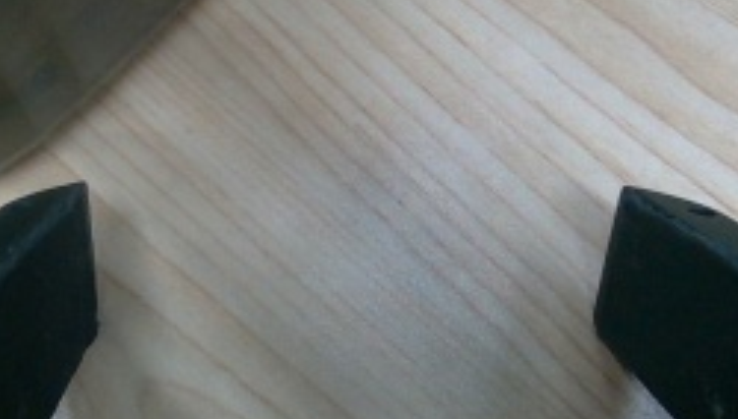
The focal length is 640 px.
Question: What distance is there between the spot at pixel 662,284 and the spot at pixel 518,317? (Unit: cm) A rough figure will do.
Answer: 3 centimetres

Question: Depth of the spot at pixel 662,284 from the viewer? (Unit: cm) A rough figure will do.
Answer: 8 centimetres

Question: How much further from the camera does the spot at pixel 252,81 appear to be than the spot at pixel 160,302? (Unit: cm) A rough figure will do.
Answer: 2 centimetres

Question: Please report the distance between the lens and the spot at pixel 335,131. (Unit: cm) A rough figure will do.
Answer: 12 centimetres

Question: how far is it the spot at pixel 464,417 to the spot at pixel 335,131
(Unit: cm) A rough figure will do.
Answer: 5 centimetres

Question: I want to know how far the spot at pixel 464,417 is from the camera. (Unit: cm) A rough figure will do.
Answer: 10 centimetres

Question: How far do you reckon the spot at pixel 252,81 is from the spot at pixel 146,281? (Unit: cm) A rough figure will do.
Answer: 4 centimetres

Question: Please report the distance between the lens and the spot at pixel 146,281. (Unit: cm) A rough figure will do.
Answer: 10 centimetres

